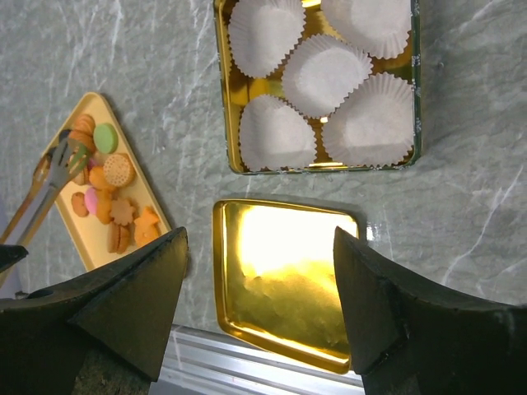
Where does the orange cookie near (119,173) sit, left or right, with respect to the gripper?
Left, that's it.
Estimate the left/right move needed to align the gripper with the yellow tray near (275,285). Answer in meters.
About 0.011 meters to the right.
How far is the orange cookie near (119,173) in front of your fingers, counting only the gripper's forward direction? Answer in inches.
About 9.1 inches along the axis.
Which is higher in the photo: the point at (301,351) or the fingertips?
The fingertips are higher in the photo.
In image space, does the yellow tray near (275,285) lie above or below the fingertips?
In the 2D image, the yellow tray near (275,285) is below the fingertips.
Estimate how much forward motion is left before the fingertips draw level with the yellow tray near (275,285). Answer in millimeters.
78 millimeters forward.
